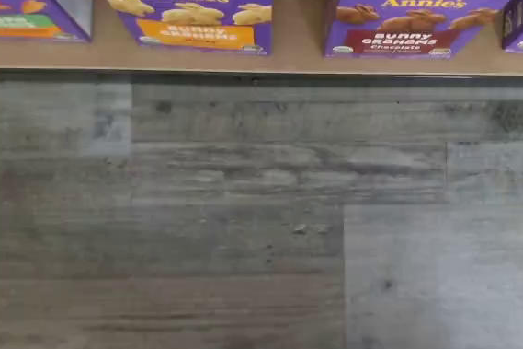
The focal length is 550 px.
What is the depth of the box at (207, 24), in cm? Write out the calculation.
Physical size ≈ 13.6 cm
Endpoints: (125, 24), (270, 24)
Size in pixels = 270 - 125 = 145 px
Distance from the camera = focal length * physical size / size in pixels = 550 * 13.6 / 145 = 51.6 cm
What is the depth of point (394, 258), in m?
0.657
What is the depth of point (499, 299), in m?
0.662
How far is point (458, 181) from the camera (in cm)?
66.4
